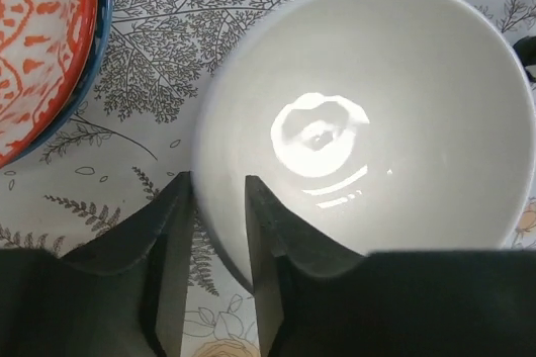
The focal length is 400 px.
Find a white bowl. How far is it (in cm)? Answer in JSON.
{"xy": [375, 100], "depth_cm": 17.0}
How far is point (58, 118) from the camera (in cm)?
11.9
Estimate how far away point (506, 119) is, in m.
0.139
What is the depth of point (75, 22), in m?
0.097
